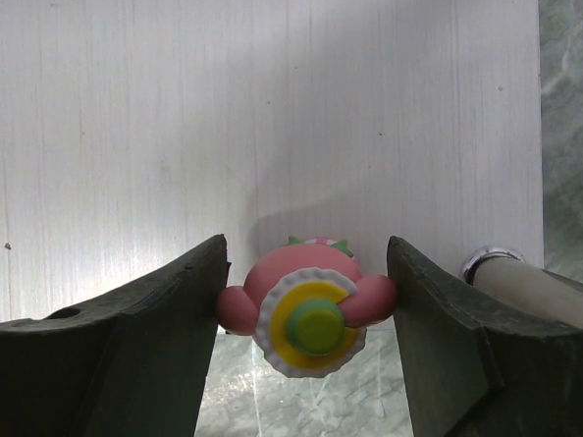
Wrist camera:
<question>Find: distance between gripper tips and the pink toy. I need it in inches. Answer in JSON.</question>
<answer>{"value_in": 1.5}</answer>
